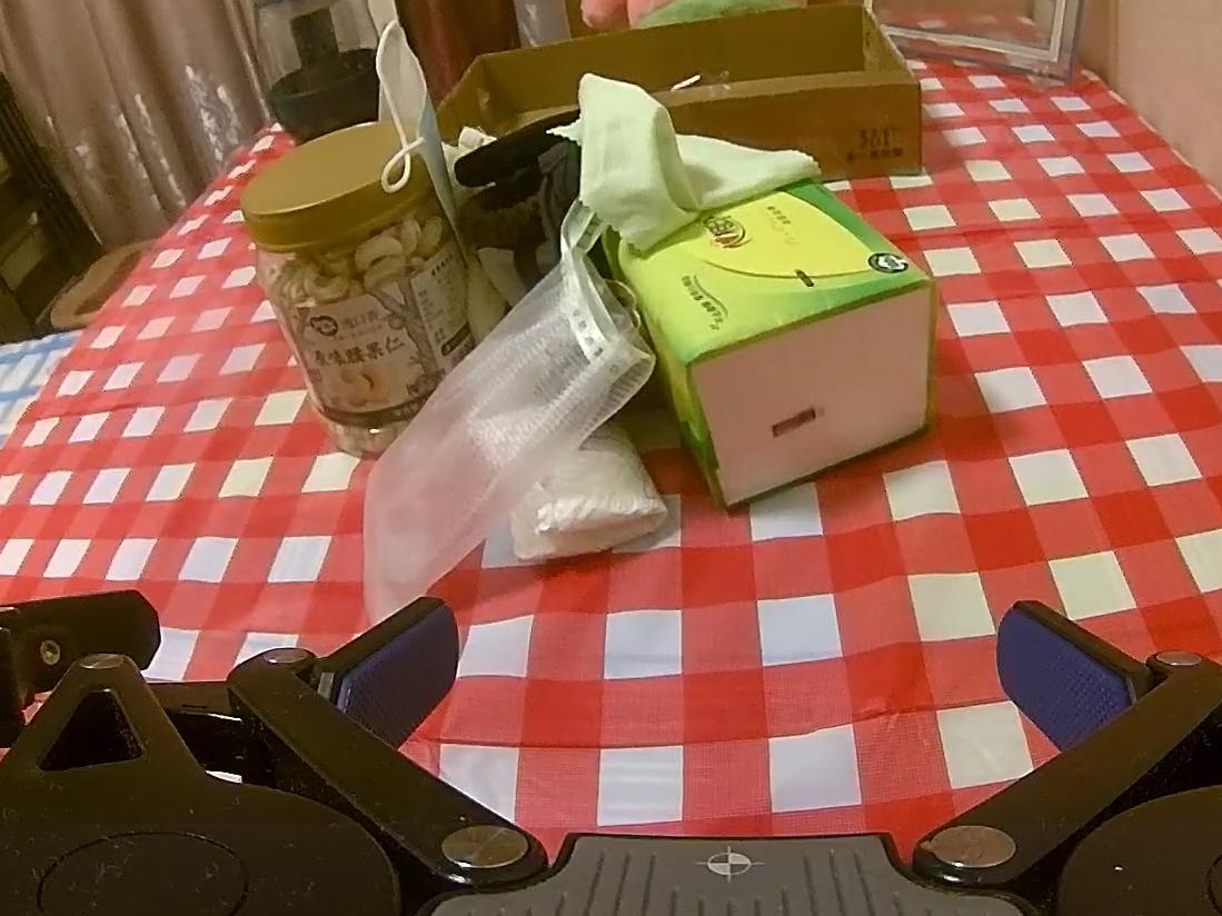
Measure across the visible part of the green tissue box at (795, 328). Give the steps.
Real size ≈ 11.3 cm
Edge pixels: (744, 202), (848, 459)
Apparent size = sqrt((848 - 744)^2 + (459 - 202)^2) = 277 px
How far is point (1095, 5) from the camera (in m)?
0.643
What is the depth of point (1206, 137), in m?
0.494
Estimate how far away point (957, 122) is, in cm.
58.7
